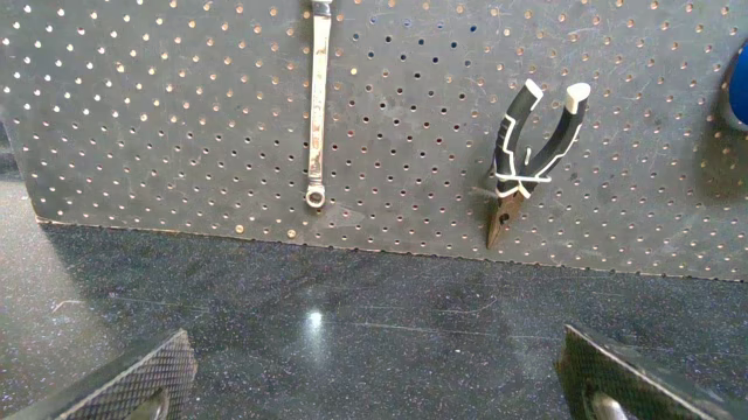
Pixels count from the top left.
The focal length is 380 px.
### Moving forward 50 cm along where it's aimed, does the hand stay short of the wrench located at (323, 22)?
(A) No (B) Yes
A

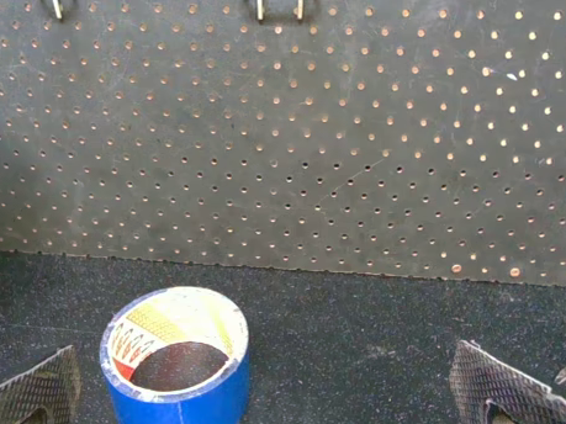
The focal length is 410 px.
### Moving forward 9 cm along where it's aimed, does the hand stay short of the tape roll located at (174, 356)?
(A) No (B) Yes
B

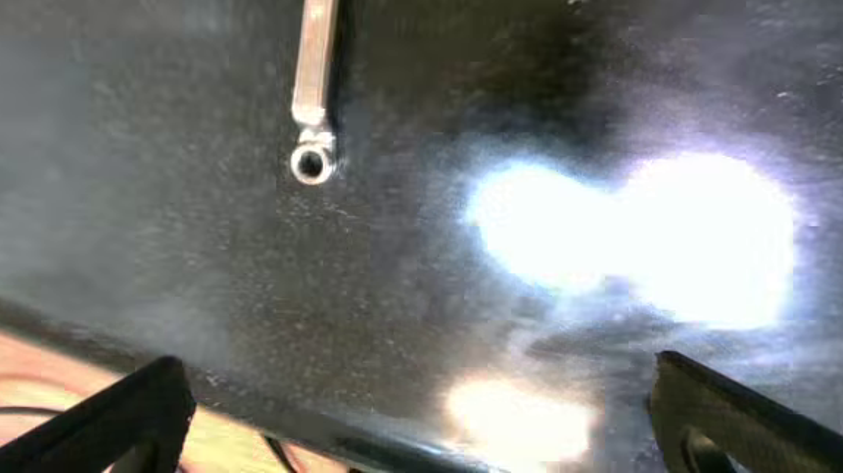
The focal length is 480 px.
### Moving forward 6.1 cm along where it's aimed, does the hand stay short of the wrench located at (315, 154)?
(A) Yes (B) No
A

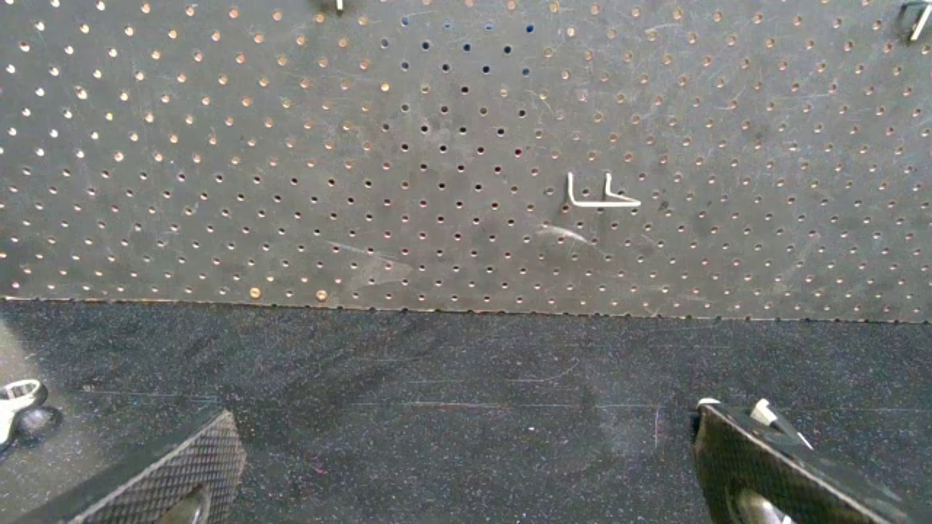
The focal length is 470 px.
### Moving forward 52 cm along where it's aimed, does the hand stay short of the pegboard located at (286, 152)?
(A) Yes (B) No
B

